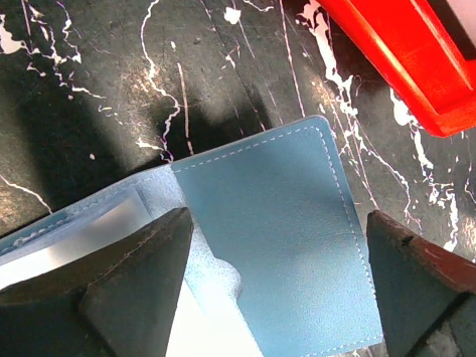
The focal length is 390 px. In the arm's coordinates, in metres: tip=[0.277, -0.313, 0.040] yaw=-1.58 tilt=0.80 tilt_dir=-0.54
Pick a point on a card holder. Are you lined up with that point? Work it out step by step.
Card holder: pixel (260, 185)
Going straight down, the gripper lands at: (276, 218)
Error right in the picture: about -0.007 m
Error up in the picture: about 0.014 m
Picture right, in the arm's axes = (cos(yaw), sin(yaw)) = (cos(-1.58), sin(-1.58)) = (-0.009, -1.000)
Picture up, in the arm's axes = (-sin(yaw), cos(yaw)) = (1.000, -0.009)
Move = error right * picture right + error up * picture up = -0.007 * (-0.009, -1.000) + 0.014 * (1.000, -0.009) = (0.014, 0.007) m
Target = tip + move = (0.277, -0.313) + (0.014, 0.007) = (0.291, -0.306) m
Length of the move = sqrt(0.014^2 + 0.007^2) = 0.016 m
Lined up (within 0.02 m)? 0.016 < 0.02, so yes
